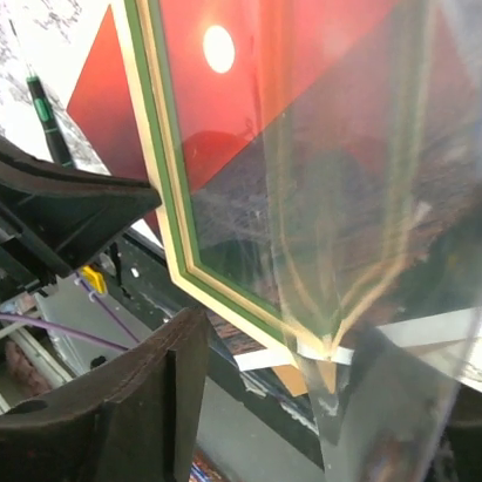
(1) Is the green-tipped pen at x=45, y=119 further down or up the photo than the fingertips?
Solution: The green-tipped pen at x=45, y=119 is further up in the photo.
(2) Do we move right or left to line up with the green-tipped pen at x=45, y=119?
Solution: That's left.
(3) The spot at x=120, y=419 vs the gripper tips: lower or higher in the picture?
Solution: The spot at x=120, y=419 is lower in the picture.
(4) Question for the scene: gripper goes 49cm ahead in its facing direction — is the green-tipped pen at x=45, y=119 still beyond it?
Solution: no
